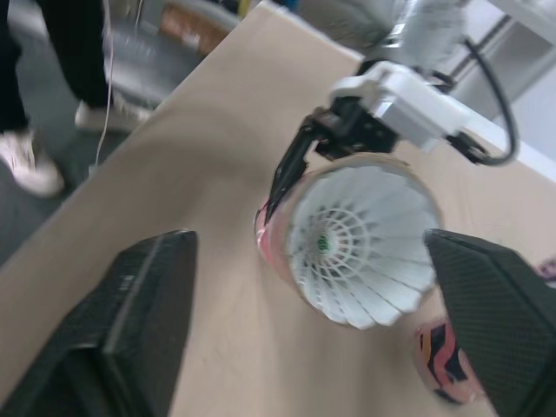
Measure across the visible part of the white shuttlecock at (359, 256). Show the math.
Actual span ≈ 7.3 cm
Edges: (351, 325), (371, 166)
Apparent span = sqrt((371 - 351)^2 + (325 - 166)^2) = 160 px
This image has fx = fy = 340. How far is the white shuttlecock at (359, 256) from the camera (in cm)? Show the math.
Distance = focal length * actual span / apparent span = 340 * 7.3 / 160 = 15.5 cm
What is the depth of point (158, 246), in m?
0.078
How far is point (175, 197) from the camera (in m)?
0.261
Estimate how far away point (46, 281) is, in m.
0.190
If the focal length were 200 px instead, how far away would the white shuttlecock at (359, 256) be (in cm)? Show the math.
Distance = focal length * actual span / apparent span = 200 * 7.3 / 160 = 9.1 cm
